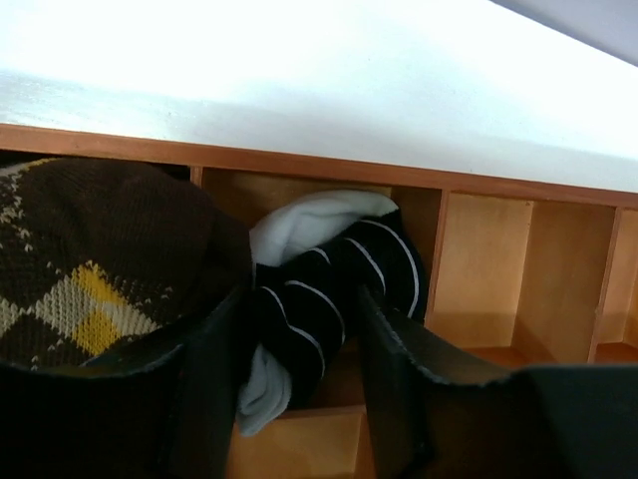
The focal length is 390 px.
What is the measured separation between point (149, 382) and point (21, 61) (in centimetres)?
13.9

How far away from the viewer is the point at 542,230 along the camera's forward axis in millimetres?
198

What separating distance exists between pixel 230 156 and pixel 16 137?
5.6cm

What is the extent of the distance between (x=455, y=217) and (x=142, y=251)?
0.15 meters

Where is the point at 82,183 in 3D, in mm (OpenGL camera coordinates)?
(-59, 15, -97)

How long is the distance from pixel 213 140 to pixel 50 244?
80 mm

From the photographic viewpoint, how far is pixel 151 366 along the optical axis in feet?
0.23

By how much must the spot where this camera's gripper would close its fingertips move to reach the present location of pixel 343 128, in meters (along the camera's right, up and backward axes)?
(0.017, 0.068, -0.023)

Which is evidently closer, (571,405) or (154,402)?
(571,405)

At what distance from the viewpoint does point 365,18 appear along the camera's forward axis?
166 mm

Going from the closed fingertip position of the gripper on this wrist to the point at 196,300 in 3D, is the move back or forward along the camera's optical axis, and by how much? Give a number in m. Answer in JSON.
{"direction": "back", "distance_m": 0.036}

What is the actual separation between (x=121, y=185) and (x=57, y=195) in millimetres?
15

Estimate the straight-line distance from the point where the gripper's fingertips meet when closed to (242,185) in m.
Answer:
0.05

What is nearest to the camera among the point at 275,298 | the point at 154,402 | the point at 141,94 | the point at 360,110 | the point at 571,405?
the point at 571,405

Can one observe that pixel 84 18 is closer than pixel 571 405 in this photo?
No

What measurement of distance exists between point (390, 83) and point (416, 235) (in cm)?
7.2

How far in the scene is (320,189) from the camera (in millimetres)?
169

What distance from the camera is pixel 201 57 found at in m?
0.15

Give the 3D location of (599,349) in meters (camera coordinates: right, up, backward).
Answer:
(0.164, -0.063, -0.224)

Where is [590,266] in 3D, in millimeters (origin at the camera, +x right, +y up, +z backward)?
(122, -11, -173)

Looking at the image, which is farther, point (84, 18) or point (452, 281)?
point (452, 281)

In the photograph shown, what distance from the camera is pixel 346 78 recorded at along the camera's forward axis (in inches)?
6.65

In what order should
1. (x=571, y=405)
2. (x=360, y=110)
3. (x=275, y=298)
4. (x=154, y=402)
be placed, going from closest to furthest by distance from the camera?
(x=571, y=405)
(x=154, y=402)
(x=275, y=298)
(x=360, y=110)

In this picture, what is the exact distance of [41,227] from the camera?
9.4cm

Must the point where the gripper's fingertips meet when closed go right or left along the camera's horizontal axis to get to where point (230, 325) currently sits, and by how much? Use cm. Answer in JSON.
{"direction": "left", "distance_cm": 2.0}

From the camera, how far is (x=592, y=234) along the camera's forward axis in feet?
0.56

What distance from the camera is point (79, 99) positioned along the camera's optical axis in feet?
0.47
